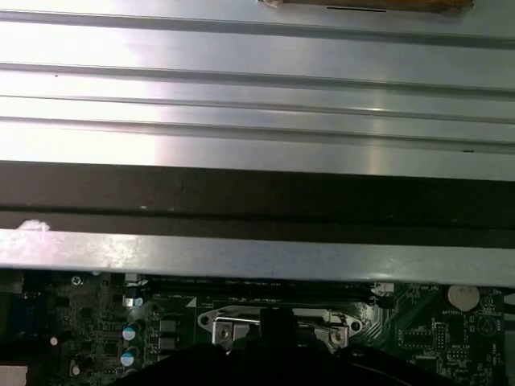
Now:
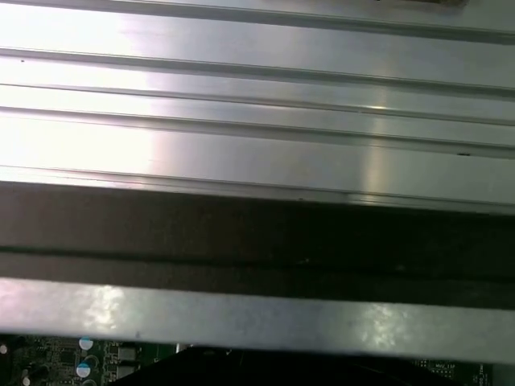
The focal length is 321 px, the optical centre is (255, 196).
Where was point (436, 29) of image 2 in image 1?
[439, 37]
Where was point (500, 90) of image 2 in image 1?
[500, 91]
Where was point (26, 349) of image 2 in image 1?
[72, 341]
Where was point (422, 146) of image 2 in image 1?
[429, 145]
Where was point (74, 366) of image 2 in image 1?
[117, 356]
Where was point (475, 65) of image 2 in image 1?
[476, 69]
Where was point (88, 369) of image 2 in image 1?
[131, 358]
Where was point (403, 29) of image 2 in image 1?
[409, 37]
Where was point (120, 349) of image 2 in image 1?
[160, 339]
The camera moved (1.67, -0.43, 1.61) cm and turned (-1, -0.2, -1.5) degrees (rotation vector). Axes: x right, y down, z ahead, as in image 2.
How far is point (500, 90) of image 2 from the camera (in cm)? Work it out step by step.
Same point in image 1: (500, 91)
Lens distortion: small
Without the rotation = (500, 91) rotated by (1, 0.2, 1.5) degrees = (506, 91)
Shift in x = 506 − 500 = 6 px, too small to triangulate
Depth by eye ≈ 21.6 cm
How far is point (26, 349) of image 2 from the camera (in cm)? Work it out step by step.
Same point in image 1: (72, 341)
Lens distortion: small
Without the rotation = (72, 341) rotated by (1, 0.2, 1.5) degrees = (71, 329)
Shift in x = 71 − 26 = 45 px
Pixels from centre = 71 − 255 = -184 px
Depth = (focal length × move right − pixels from centre × move ahead) / shift = (321 × 1.67 − (-184) × 1.61) / 45 = (536.07 − (-296.24)) / 45 = 832.31 / 45 = 18.5 cm
